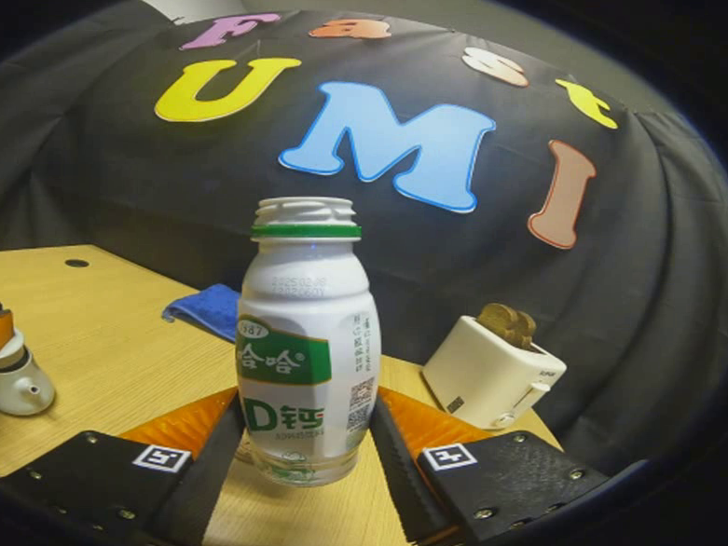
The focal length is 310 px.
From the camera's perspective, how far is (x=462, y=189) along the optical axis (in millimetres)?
539

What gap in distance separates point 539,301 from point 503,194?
0.243 metres

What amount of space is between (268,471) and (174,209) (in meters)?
0.664

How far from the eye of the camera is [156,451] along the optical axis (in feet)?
0.193

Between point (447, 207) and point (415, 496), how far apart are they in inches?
21.20

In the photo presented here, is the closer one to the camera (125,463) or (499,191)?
(125,463)

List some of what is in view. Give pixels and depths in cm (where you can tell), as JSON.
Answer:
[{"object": "bottle", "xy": [308, 340], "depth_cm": 9.7}, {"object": "teapot", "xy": [15, 386]}]

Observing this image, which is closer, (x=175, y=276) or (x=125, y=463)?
(x=125, y=463)

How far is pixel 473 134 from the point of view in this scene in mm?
527

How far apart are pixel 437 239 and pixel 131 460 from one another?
0.555m

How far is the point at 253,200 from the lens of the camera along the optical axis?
572 mm

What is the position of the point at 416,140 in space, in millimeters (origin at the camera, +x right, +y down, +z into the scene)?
(111, -285, 533)

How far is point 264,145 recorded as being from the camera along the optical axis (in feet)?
1.827

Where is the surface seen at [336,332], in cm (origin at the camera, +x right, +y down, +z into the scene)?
(-0.9, 2.2, 10.1)

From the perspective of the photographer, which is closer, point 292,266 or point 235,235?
point 292,266

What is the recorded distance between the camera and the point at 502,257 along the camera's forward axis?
549 mm

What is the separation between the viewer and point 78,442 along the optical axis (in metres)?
0.047

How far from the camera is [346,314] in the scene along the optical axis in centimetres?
10.4
